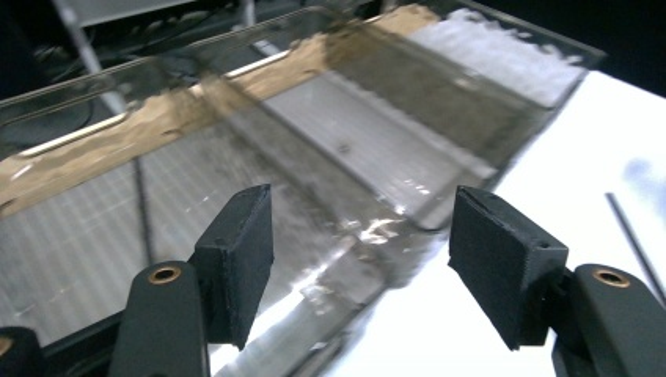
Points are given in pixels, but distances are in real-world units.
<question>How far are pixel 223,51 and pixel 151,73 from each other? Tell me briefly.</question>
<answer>About 7.0 cm apart.</answer>
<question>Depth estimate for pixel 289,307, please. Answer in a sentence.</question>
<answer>Pixel 289,307 sits about 22.9 cm away.</answer>
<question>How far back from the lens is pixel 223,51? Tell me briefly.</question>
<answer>31.9 cm, roughly.</answer>
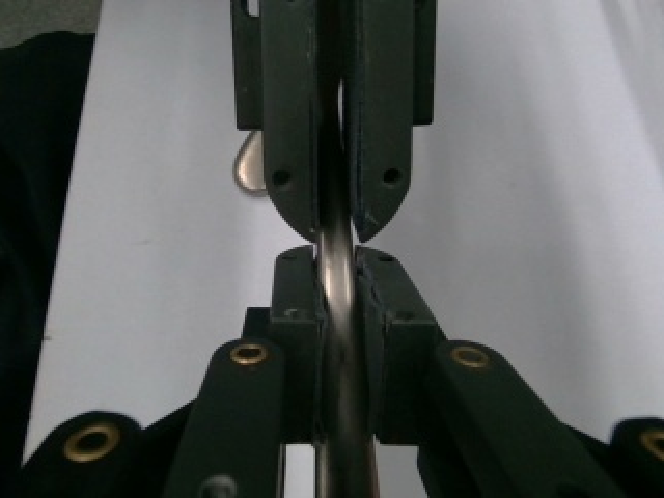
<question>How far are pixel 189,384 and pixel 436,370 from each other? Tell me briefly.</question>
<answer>About 10.1 cm apart.</answer>
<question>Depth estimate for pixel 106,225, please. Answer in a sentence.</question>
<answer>Pixel 106,225 sits about 16.1 cm away.</answer>
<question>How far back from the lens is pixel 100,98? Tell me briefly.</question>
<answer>18.0 cm, roughly.</answer>
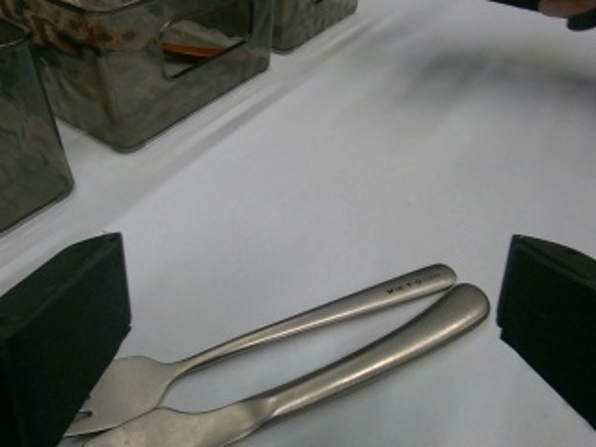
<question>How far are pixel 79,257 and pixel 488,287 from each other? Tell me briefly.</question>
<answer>About 17.5 cm apart.</answer>
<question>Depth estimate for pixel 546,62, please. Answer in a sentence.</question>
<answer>Pixel 546,62 sits about 38.5 cm away.</answer>
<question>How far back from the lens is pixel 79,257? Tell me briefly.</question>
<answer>7.4 cm, roughly.</answer>
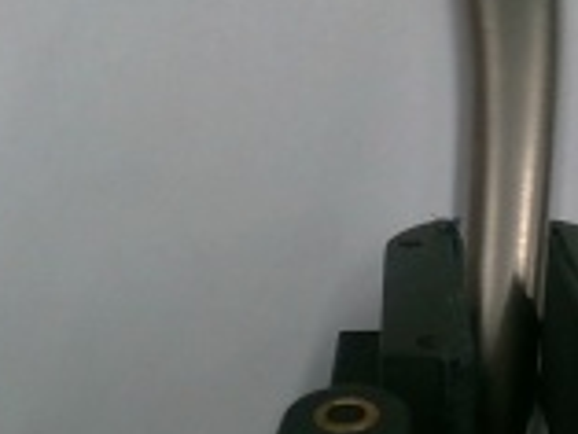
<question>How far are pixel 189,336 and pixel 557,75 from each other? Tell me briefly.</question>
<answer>About 6.9 cm apart.</answer>
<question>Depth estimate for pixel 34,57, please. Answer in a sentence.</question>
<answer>Pixel 34,57 sits about 14.5 cm away.</answer>
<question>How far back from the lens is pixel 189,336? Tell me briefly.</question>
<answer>11.7 cm, roughly.</answer>
